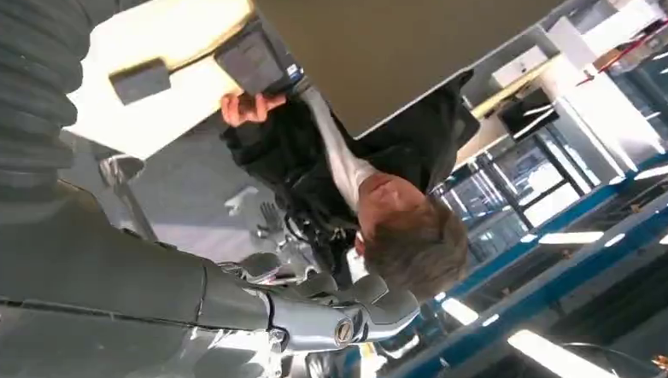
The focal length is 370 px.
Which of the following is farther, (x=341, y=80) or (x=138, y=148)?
(x=138, y=148)

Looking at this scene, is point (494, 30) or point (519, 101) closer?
point (494, 30)

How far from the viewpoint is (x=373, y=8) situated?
413 millimetres

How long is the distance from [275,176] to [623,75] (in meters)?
6.990

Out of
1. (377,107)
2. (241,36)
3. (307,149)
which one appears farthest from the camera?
(307,149)

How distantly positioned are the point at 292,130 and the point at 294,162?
2.96 inches

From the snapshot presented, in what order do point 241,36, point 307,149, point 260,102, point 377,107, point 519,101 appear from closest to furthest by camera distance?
1. point 377,107
2. point 241,36
3. point 260,102
4. point 307,149
5. point 519,101

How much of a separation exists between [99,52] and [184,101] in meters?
0.172

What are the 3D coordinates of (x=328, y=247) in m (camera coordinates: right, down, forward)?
(-0.034, 0.341, 2.177)

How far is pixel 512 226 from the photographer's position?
19.718 feet

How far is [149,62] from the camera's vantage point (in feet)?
1.538

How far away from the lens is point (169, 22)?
43.8 cm

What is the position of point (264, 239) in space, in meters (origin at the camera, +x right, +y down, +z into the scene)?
(-0.409, 0.295, 2.161)

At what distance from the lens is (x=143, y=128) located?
58.0 cm

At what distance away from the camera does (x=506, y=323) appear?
3.901 m

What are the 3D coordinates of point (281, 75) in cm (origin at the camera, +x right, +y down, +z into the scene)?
(-9.5, -20.5, 66.6)

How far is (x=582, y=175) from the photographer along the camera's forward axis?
229.06 inches

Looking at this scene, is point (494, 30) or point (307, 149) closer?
point (494, 30)

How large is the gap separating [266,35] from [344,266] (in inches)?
68.53

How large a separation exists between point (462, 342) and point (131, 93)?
4.018 metres

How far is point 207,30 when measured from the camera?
482mm

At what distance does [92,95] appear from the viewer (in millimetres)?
464

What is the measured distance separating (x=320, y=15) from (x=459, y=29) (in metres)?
0.154
